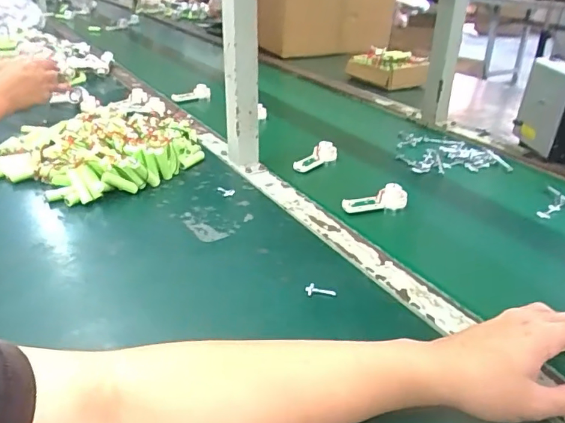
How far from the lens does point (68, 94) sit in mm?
1037

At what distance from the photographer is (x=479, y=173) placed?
0.81m

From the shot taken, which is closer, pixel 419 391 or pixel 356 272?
pixel 419 391

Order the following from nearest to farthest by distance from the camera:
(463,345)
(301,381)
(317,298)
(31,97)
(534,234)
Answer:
(301,381) < (463,345) < (317,298) < (534,234) < (31,97)

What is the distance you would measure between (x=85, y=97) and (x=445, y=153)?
0.74m

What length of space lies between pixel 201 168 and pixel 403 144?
38.5 cm

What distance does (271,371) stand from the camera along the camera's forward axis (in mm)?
344

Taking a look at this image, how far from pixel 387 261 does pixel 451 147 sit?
41.7 cm

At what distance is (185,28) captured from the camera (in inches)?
79.87

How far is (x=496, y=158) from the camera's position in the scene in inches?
33.23

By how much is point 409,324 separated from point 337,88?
91.4 centimetres

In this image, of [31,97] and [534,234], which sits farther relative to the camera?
[31,97]

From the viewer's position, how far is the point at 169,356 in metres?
0.34

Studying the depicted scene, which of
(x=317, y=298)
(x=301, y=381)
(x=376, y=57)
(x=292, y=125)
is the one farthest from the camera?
(x=376, y=57)

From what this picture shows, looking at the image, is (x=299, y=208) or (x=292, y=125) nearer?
(x=299, y=208)

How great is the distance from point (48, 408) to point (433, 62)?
92.3 cm

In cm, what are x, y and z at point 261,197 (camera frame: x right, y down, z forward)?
(-2.9, -2.0, 68.5)

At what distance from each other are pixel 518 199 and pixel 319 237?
1.088 feet

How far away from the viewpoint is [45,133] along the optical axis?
87.0 centimetres

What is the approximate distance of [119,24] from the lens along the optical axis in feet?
6.79

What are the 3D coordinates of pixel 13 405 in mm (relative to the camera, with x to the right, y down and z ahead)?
(-137, 99, 246)

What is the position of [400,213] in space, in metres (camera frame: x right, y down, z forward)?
(0.167, 0.003, 0.688)

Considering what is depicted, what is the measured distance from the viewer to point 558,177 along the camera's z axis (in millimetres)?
794
